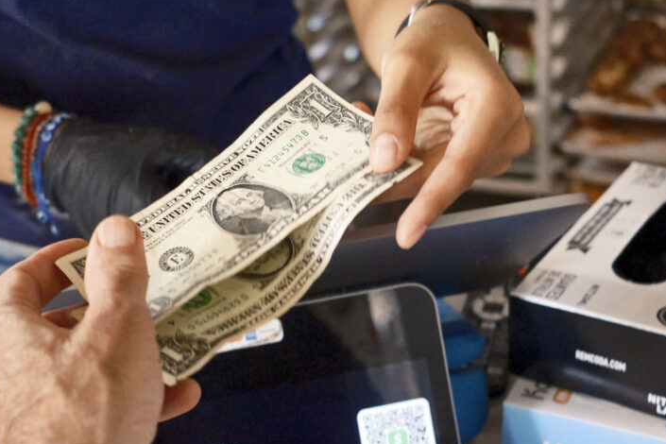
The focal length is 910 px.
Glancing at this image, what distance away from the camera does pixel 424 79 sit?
85cm

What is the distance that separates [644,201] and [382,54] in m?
0.37

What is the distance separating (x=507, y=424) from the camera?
0.87 metres

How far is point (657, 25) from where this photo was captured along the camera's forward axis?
2713mm

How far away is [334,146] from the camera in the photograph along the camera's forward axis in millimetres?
873

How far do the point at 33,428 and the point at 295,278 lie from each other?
10.1 inches

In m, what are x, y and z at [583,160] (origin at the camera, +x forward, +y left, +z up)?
(2.91, -0.79, 0.20)

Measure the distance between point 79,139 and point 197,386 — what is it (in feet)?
1.11

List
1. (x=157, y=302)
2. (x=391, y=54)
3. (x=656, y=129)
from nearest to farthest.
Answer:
(x=157, y=302)
(x=391, y=54)
(x=656, y=129)

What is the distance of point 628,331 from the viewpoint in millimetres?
827

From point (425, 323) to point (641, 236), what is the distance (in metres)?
0.33

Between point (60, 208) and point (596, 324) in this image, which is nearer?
point (596, 324)

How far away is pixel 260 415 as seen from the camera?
811 mm

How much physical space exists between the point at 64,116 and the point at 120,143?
0.40 ft

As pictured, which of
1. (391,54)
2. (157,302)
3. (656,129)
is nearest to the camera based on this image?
(157,302)

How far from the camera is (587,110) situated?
265cm

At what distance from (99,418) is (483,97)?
459mm

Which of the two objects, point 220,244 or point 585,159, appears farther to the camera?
point 585,159

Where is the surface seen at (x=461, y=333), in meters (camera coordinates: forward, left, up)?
(0.91, -0.13, -0.11)

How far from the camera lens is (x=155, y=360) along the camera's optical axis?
605 millimetres

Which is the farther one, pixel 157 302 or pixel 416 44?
pixel 416 44

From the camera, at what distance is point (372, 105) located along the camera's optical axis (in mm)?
3311

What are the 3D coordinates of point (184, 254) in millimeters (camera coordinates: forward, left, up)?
(793, 129, -28)
